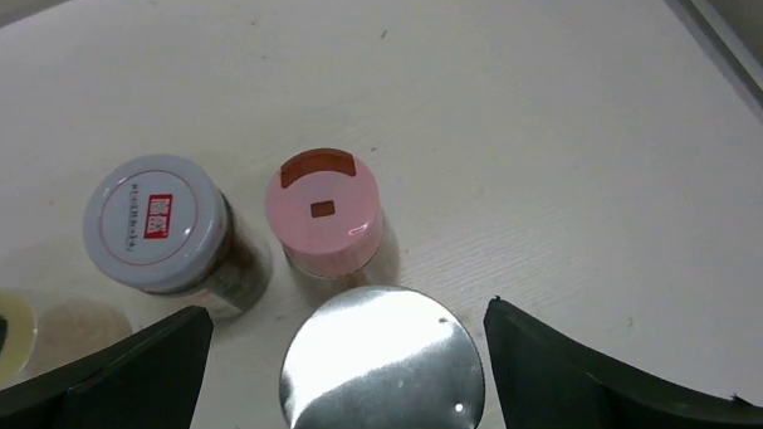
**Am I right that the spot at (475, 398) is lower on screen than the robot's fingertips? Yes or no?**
yes

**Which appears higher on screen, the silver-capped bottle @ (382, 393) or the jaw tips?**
the jaw tips

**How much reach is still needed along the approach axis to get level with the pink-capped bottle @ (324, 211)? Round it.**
0.06 m

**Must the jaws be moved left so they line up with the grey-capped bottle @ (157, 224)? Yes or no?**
yes

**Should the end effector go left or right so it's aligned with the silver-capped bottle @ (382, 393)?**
right

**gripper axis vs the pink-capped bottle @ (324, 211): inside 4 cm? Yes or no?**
yes

